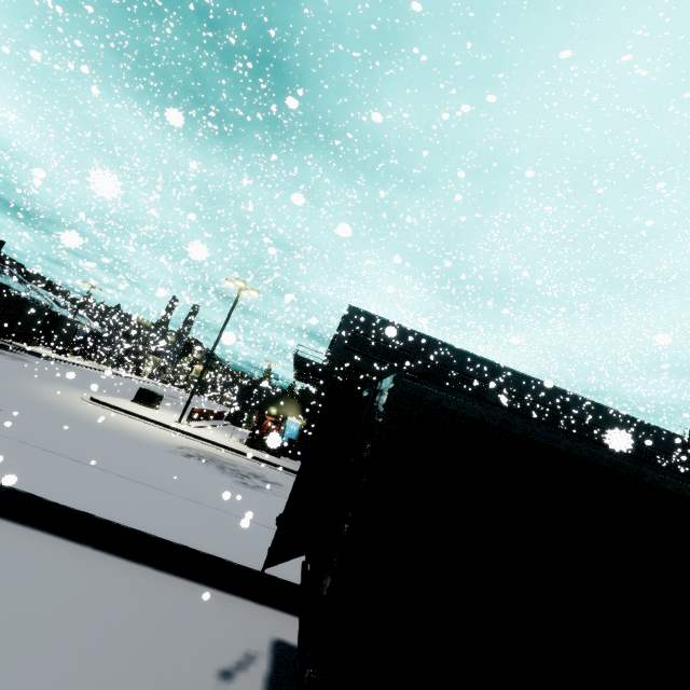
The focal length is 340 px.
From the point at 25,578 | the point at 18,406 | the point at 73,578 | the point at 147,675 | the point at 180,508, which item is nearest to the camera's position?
the point at 147,675

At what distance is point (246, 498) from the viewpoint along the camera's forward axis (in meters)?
11.5

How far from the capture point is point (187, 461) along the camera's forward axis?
13.6m

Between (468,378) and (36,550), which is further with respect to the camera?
(468,378)

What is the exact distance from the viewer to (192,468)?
1285 centimetres

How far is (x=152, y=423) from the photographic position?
19297 millimetres

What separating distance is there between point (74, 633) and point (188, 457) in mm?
10977

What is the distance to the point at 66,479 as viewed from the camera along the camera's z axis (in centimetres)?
702

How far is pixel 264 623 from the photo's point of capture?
552 cm

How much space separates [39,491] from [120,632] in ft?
10.9

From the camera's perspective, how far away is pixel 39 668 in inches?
136

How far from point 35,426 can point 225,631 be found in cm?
1003

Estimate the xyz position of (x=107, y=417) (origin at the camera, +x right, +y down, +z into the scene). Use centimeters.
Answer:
(-1137, 348, 1650)

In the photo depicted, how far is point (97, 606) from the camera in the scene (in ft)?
15.0

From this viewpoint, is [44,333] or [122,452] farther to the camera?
[44,333]

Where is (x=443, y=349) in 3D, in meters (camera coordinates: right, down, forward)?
(10.03, 0.49, 35.06)

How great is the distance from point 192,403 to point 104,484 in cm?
4647

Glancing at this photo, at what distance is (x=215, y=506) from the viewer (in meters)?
8.64

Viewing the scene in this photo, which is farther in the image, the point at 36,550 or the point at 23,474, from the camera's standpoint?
the point at 23,474

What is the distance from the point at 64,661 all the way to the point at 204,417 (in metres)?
26.4

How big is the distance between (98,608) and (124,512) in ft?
7.11

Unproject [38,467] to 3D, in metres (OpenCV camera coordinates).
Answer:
(-6.30, 2.51, 7.09)

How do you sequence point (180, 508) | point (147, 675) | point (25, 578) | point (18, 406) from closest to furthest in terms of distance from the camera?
point (147, 675)
point (25, 578)
point (180, 508)
point (18, 406)
